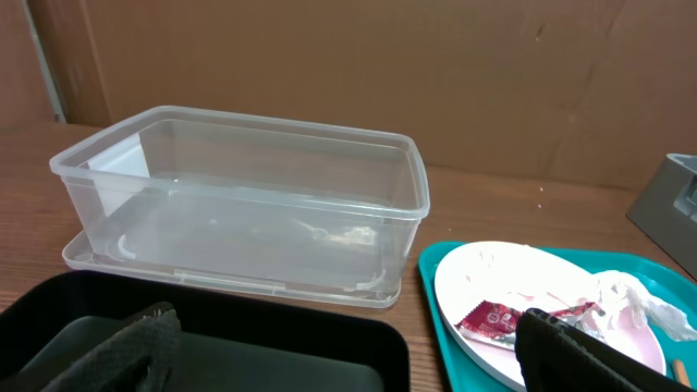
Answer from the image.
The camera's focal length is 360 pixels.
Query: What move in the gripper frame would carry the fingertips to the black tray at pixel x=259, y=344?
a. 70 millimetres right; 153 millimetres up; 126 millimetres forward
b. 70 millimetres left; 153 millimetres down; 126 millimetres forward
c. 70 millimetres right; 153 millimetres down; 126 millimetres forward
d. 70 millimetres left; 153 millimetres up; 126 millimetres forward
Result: b
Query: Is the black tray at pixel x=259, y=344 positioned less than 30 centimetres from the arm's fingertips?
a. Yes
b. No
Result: a
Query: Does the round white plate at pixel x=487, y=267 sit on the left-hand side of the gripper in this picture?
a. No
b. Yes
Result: a
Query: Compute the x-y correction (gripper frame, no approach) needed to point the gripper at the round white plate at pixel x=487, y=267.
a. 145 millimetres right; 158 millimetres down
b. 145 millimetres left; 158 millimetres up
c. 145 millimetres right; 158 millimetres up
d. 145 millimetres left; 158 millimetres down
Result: a
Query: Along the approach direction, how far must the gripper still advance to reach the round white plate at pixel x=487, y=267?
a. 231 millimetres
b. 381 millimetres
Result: a
